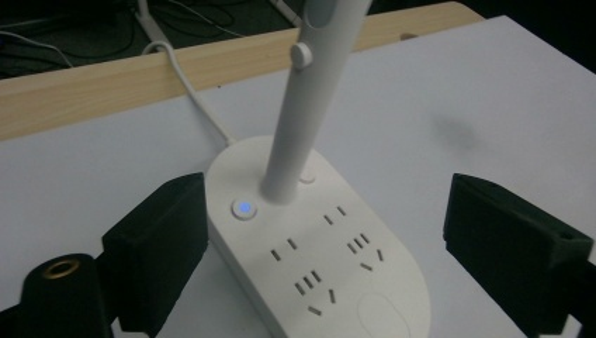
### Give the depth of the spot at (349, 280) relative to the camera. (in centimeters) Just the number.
18.5

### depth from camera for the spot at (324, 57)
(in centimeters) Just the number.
11.7

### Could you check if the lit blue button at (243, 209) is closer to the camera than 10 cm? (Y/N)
N

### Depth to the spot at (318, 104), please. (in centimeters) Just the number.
13.7

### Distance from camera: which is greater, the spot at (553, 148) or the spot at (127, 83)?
spot at (553, 148)

